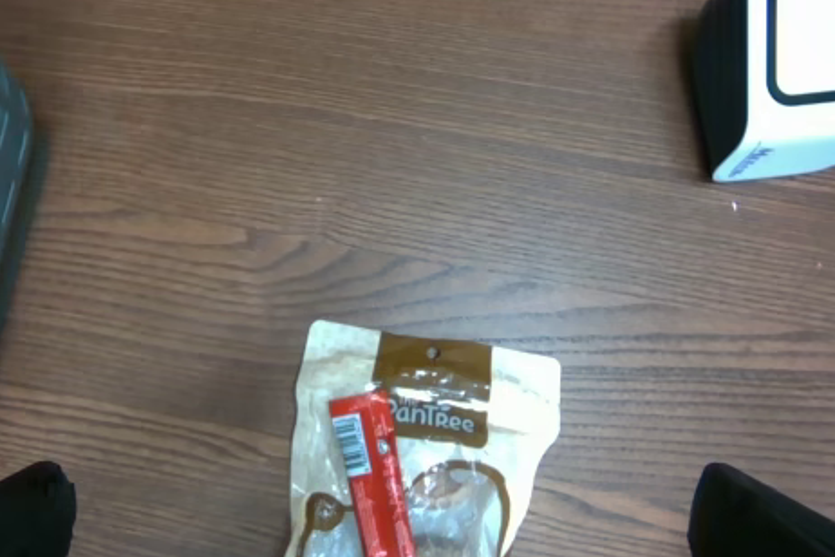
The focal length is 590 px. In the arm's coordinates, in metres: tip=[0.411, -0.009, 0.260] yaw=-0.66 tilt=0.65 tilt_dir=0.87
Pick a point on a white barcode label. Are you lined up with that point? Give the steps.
White barcode label: at (346, 424)
Where the gripper would land, going straight down: (358, 433)
Error right in the image ≈ -0.008 m
Error up in the image ≈ 0.005 m
Image right, in the arm's axes = (cos(yaw), sin(yaw)) = (cos(-0.66), sin(-0.66)) = (0.790, -0.613)
Image up, in the arm's axes = (-sin(yaw), cos(yaw)) = (0.613, 0.790)
Move = error right · image right + error up · image up = -0.008 · (0.790, -0.613) + 0.005 · (0.613, 0.790) = (-0.003, 0.009) m
New position = tip + move = (0.411, -0.009) + (-0.003, 0.009) = (0.408, 0.000) m
Length of the move = √((-0.003)² + 0.009²) = 0.009 m
Lined up (within 0.02 m)? 0.009 < 0.02, so yes
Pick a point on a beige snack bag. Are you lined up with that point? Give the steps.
Beige snack bag: at (474, 393)
Where the gripper would land, going straight down: (358, 433)
Error right in the image ≈ 0.067 m
Error up in the image ≈ 0.023 m
Image right, in the arm's axes = (cos(yaw), sin(yaw)) = (cos(-0.66), sin(-0.66)) = (0.790, -0.613)
Image up, in the arm's axes = (-sin(yaw), cos(yaw)) = (0.613, 0.790)
Move = error right · image right + error up · image up = 0.067 · (0.790, -0.613) + 0.023 · (0.613, 0.790) = (0.067, -0.023) m
New position = tip + move = (0.411, -0.009) + (0.067, -0.023) = (0.478, -0.032) m
Length of the move = √(0.067² + (-0.023)²) = 0.071 m
Lined up (within 0.02 m)? 0.071 ≥ 0.02, so no
